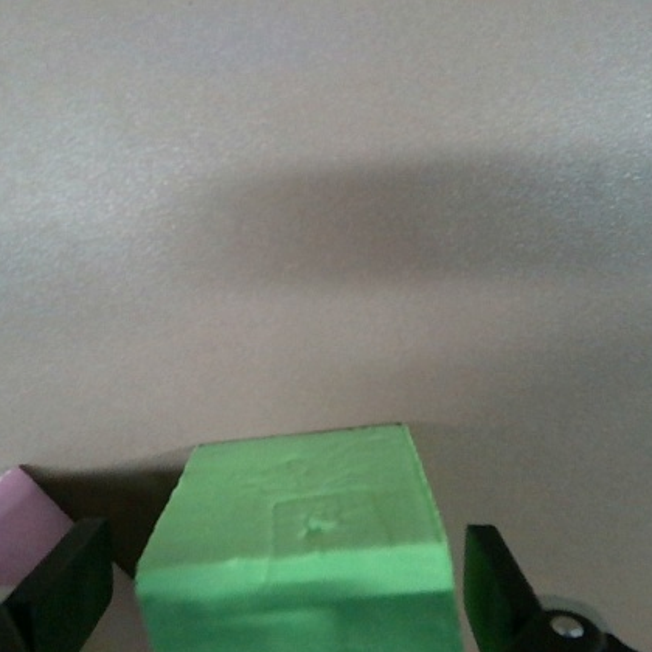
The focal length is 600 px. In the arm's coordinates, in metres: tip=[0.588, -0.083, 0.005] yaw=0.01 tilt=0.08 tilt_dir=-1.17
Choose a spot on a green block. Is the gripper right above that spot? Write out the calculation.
Green block: at (308, 554)
Spot straight below the gripper: (288, 555)
Offset right in the image ≈ 0.006 m
Offset up in the image ≈ 0.028 m
Image right, in the arm's axes = (cos(yaw), sin(yaw)) = (cos(0.01), sin(0.01)) = (1.000, 0.010)
Image up, in the arm's axes = (-sin(yaw), cos(yaw)) = (-0.010, 1.000)
Move = offset right * image right + offset up * image up = 0.006 * (1.000, 0.010) + 0.028 * (-0.010, 1.000) = (0.006, 0.028) m
Target = tip + move = (0.588, -0.083) + (0.006, 0.028) = (0.594, -0.055) m
Distance to move = sqrt(0.006^2 + 0.028^2) = 0.029 m
Lined up (within 0.02 m)? 0.029 >= 0.02, so no
